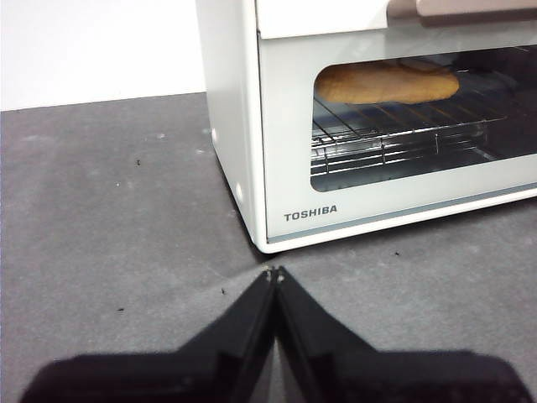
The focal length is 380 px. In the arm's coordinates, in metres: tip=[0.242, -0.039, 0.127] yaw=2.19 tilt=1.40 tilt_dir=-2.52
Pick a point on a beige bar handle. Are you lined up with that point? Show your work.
Beige bar handle: at (435, 13)
Going straight down, the gripper lands: below the picture
Error right in the picture ≈ 0.082 m
Error up in the picture ≈ 0.120 m
Picture right, in the arm's axes = (cos(yaw), sin(yaw)) = (cos(2.19), sin(2.19)) = (-0.580, 0.814)
Picture up, in the arm's axes = (-sin(yaw), cos(yaw)) = (-0.814, -0.580)
Move = error right × picture right + error up × picture up = 0.082 × (-0.580, 0.814) + 0.120 × (-0.814, -0.580) = (-0.145, -0.003) m
New position = tip + move = (0.242, -0.039) + (-0.145, -0.003) = (0.097, -0.042) m
Length of the move = √((-0.145)² + (-0.003)²) = 0.145 m
Lined up (within 0.02 m)? 0.145 ≥ 0.02, so no
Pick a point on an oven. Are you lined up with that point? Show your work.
Oven: at (428, 96)
Going straight down, the gripper lands: below the picture
Error right in the picture ≈ 0.146 m
Error up in the picture ≈ 0.272 m
Picture right, in the arm's axes = (cos(yaw), sin(yaw)) = (cos(2.19), sin(2.19)) = (-0.580, 0.814)
Picture up, in the arm's axes = (-sin(yaw), cos(yaw)) = (-0.814, -0.580)
Move = error right × picture right + error up × picture up = 0.146 × (-0.580, 0.814) + 0.272 × (-0.814, -0.580) = (-0.306, -0.039) m
New position = tip + move = (0.242, -0.039) + (-0.306, -0.039) = (-0.064, -0.078) m
Length of the move = √((-0.306)² + (-0.039)²) = 0.308 m
Lined up (within 0.02 m)? 0.308 ≥ 0.02, so no
